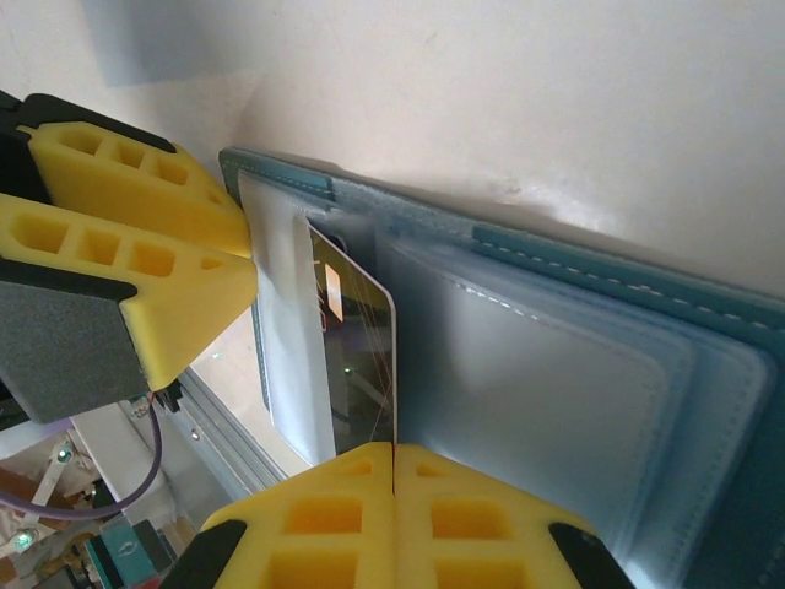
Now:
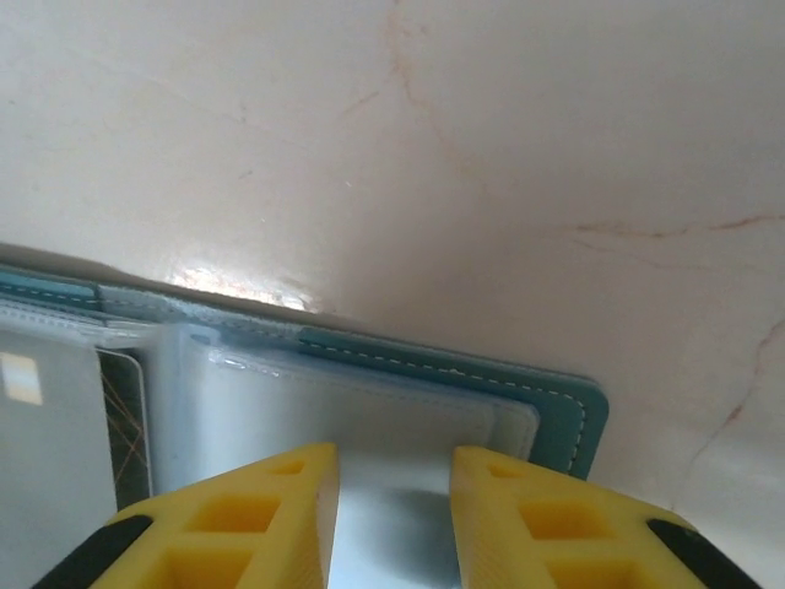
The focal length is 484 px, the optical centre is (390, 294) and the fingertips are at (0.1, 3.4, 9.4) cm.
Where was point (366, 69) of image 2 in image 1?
out of view
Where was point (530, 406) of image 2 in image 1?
[759, 352]
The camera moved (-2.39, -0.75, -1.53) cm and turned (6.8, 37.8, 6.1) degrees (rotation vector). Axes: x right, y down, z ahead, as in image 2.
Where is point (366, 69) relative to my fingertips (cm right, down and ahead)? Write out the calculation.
In image 1: out of view, so can't triangulate
Depth by eye ≈ 7.5 cm
Right of the camera = (x − centre x) × depth / focal length = (366 − 390) × 7.5 / 484 = -0.4 cm
Down from the camera = (y − centre y) × depth / focal length = (69 − 294) × 7.5 / 484 = -3.5 cm
Offset = (right, down, depth) − fingertips = (-0.4, -3.5, 7.5) − (0.1, 3.4, 9.4) = (-0.5, -6.9, -1.9) cm
Between the fingers? no
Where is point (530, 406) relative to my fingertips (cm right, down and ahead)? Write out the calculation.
In image 1: (759, 352)
Lens distortion: small
Without the rotation = (759, 352) rotated by (-6.8, -37.8, -6.1) degrees = (394, 378)
Shift in x = 394 − 530 = -136 px
Pixels from centre = 394 − 390 = 4 px
Depth = (focal length × move right − pixels from centre × move ahead) / shift = (484 × (-2.39) − 4 × (-1.53)) / (-136) = (-1156.76 − (-6.12)) / (-136) = -1150.64 / (-136) = 8.5 cm
Right of the camera = (x − centre x) × depth / focal length = (530 − 390) × 8.5 / 484 = 2.5 cm
Down from the camera = (y − centre y) × depth / focal length = (406 − 294) × 8.5 / 484 = 2.0 cm
Offset = (right, down, depth) − fingertips = (2.5, 2.0, 8.5) − (0.1, 3.4, 9.4) = (2.4, -1.4, -0.9) cm
Between the fingers? maybe
